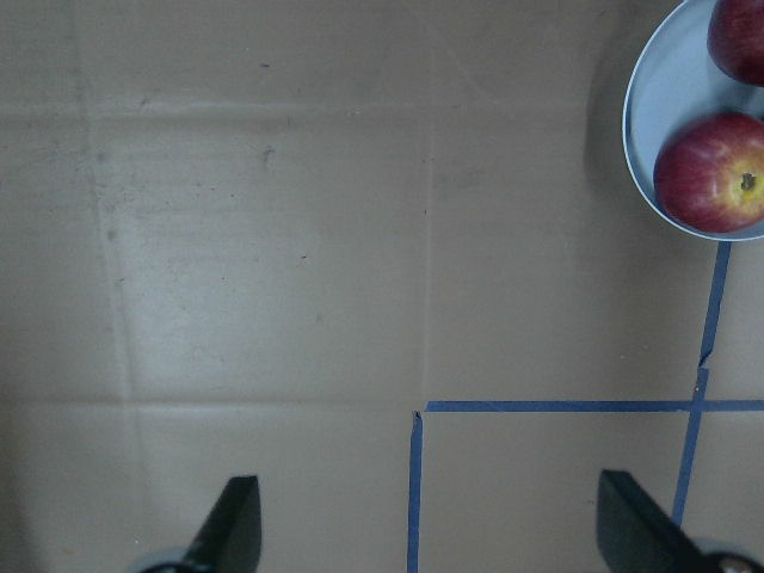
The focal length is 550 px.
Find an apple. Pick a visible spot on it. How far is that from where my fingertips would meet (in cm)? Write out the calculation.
Where the fingertips would meet: pixel (426, 490), depth ≈ 16.0 cm
Apple: pixel (709, 164), depth ≈ 34.6 cm
Forward = object depth - fingertip depth = 34.6 - 16.0 = 18.6 cm
Right of the fingertips ≈ 19.1 cm
Down from the fingertips ≈ -13.5 cm
Total distance = √(forward² + right² + down²) = √(18.6² + 19.1² + (-13.5)²) = 29.9 cm
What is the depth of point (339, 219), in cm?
42.0
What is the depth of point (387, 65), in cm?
39.0
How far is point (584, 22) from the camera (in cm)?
38.3
